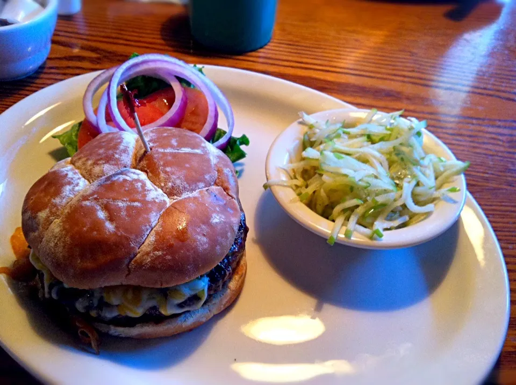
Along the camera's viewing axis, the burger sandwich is 257 mm out.
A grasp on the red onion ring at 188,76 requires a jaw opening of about 81 mm.
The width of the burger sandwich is 105 mm.
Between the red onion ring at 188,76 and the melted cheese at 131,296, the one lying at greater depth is the red onion ring.
